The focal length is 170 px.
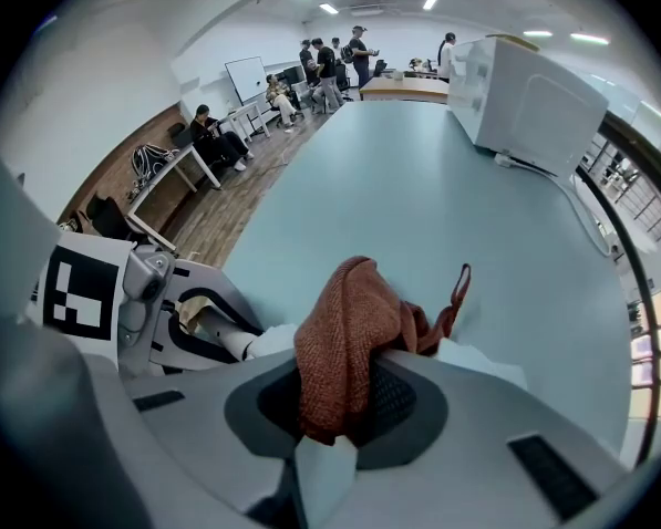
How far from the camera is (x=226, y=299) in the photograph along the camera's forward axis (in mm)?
146

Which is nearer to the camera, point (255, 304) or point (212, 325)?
point (212, 325)

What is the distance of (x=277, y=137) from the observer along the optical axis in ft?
9.54

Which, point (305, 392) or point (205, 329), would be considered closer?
point (305, 392)

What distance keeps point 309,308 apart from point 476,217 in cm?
26.6

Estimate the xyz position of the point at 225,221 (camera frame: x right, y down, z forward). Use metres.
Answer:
(-1.281, -0.517, 1.840)

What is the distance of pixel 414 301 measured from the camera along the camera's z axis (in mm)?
163

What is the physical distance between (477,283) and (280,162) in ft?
9.09

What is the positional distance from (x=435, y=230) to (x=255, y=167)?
9.810 ft

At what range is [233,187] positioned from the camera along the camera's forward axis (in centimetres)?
222.7

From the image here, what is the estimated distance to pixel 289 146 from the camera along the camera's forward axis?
2500mm

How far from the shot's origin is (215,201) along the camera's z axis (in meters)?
2.16

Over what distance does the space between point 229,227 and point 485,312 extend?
84.72 inches

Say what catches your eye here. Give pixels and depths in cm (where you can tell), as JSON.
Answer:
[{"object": "white boxy appliance", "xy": [535, 96]}, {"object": "rust-brown cloth", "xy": [348, 319], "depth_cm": 8.6}, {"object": "table", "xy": [426, 175], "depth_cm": 25.2}]

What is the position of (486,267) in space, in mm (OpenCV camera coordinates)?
(190, 3, 157)

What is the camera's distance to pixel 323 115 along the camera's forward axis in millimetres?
3126

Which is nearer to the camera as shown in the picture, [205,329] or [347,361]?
[347,361]

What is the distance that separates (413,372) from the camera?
2.47 inches
